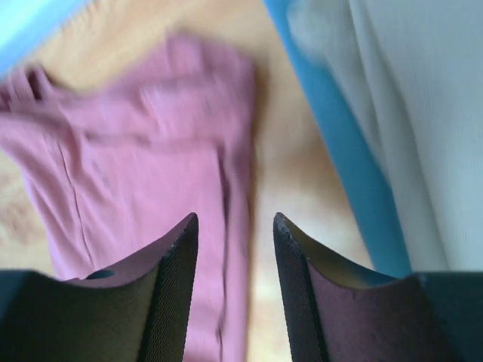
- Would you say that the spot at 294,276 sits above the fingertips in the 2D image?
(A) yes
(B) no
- B
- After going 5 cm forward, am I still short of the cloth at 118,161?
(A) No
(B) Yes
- B
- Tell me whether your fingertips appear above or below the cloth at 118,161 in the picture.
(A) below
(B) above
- A
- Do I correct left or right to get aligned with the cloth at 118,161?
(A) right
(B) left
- B
